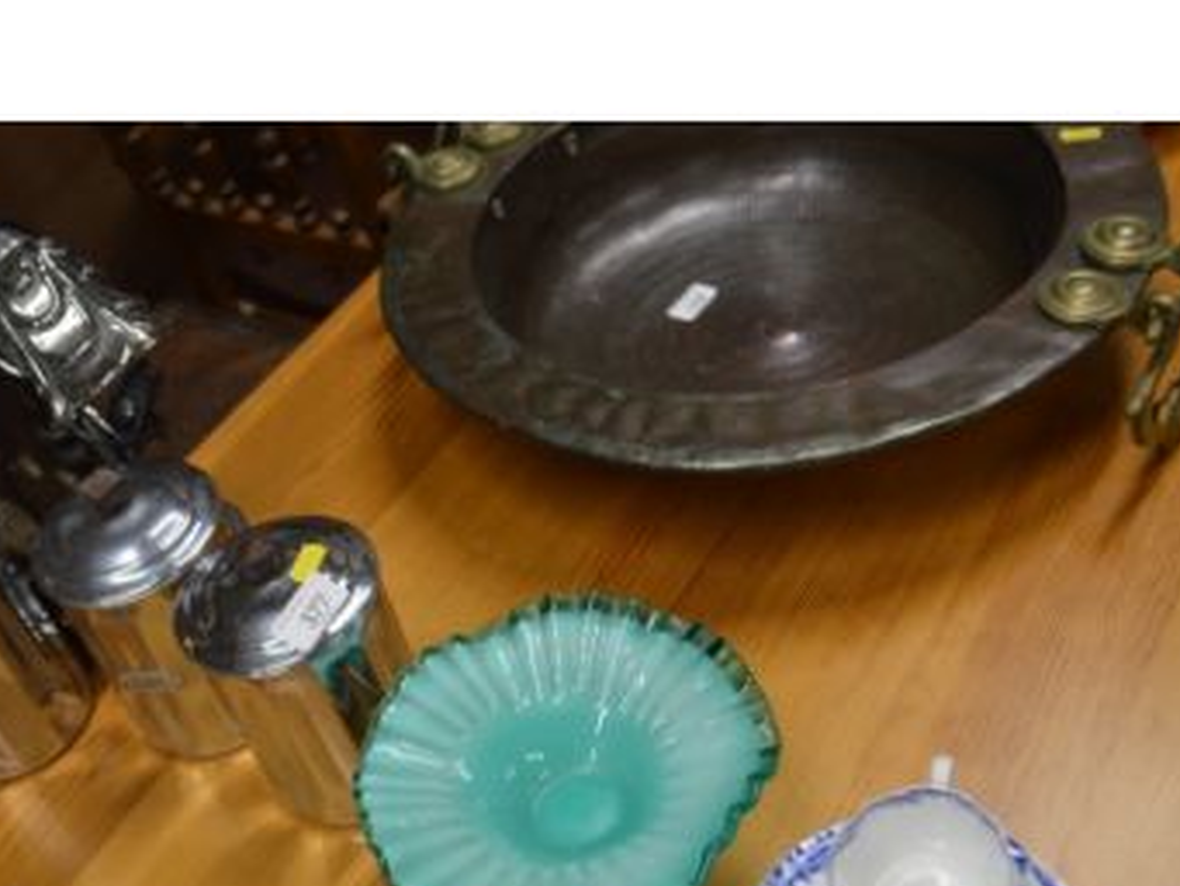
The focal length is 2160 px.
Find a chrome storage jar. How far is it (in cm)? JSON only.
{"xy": [299, 652], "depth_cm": 98.9}
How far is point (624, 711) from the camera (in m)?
1.018
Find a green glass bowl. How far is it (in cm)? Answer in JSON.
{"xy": [562, 770], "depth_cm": 102.0}
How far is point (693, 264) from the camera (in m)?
1.309
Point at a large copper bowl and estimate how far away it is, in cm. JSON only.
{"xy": [756, 278], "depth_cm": 128.7}
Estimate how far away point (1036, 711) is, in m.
1.042
